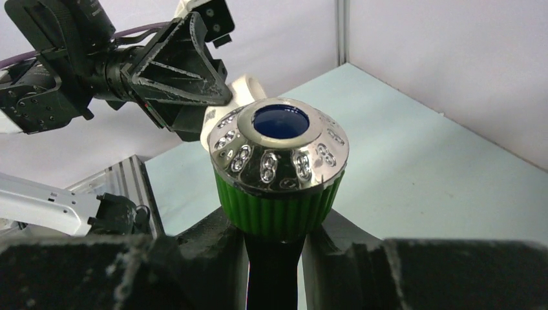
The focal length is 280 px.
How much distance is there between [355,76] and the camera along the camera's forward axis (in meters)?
0.862

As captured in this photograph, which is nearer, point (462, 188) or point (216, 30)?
point (216, 30)

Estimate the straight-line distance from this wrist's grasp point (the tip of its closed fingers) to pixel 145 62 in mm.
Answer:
164

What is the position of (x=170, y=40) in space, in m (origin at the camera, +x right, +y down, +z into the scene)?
(-0.094, -0.102, 0.246)

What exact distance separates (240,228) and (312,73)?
913mm

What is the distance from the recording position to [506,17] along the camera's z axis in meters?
0.485

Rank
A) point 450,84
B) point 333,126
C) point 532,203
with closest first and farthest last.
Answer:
point 333,126 < point 532,203 < point 450,84

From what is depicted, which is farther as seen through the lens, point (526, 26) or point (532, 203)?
point (532, 203)

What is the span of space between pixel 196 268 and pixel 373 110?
29.78 inches

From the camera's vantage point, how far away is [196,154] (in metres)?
0.750

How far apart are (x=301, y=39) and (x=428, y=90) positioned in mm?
386

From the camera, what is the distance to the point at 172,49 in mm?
248

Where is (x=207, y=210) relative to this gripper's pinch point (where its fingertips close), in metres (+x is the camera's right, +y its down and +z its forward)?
(-0.154, 0.106, 0.470)

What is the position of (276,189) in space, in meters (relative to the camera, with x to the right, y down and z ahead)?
(0.000, 0.009, 0.070)

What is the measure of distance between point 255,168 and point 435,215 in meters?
0.549

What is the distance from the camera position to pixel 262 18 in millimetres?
742

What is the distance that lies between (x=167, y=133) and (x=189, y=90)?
631 millimetres

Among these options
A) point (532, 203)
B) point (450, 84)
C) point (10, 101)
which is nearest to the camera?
point (10, 101)

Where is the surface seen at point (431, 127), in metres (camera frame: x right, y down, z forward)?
(0.373, -0.067, 0.666)

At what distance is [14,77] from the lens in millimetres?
291

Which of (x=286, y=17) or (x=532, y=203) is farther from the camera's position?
(x=286, y=17)

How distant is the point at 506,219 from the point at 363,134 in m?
0.325

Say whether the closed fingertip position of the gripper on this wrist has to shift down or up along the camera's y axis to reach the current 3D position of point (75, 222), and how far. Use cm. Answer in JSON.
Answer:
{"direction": "down", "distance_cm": 9.0}

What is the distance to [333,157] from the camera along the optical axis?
0.076 metres

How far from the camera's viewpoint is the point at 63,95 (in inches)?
10.96

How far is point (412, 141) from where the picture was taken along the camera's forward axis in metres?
0.647

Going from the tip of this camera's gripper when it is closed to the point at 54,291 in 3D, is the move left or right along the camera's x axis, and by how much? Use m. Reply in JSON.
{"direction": "left", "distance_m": 0.024}
